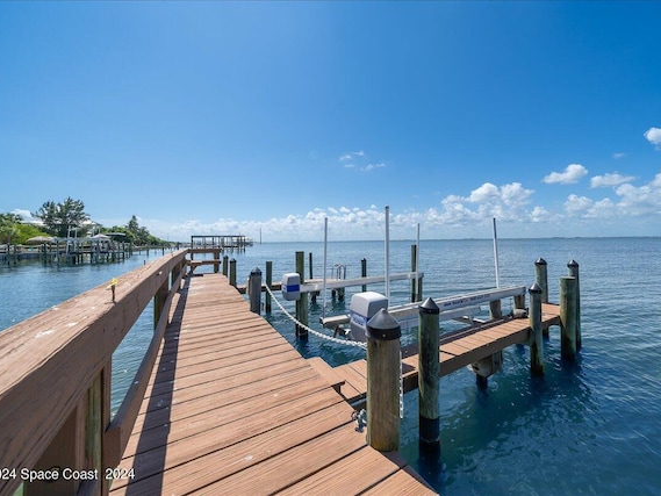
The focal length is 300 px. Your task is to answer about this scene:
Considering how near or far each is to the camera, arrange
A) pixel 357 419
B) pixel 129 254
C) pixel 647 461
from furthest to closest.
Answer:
1. pixel 129 254
2. pixel 647 461
3. pixel 357 419

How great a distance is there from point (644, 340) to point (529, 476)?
788 cm

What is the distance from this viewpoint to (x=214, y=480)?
6.64ft

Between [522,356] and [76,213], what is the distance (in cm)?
8514

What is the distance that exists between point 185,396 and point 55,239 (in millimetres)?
55425

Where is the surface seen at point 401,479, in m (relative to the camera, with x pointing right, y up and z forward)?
(0.49, -1.57, 2.02)

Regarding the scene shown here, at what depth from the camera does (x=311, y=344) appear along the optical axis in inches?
369

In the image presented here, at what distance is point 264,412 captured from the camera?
2.77 meters

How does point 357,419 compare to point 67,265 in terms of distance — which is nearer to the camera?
point 357,419

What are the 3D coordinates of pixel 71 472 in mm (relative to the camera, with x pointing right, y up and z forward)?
(-1018, -889, 1244)

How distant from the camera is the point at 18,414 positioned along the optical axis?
27.9 inches

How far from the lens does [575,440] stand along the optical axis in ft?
14.6

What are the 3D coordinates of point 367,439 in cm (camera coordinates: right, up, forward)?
(30, -154, 239)

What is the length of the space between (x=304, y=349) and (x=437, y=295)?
361 inches

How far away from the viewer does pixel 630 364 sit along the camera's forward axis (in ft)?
22.5

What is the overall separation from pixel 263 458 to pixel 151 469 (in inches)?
29.1

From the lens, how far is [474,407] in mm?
5460

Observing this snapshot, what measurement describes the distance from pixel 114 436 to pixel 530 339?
6.84m

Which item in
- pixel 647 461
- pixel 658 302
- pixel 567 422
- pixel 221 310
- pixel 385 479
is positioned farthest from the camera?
pixel 658 302

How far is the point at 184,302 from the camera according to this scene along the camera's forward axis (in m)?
7.44

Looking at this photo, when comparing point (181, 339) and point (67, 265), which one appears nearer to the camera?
point (181, 339)

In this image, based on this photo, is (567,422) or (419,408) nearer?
(419,408)

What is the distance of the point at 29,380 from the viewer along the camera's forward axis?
749 millimetres
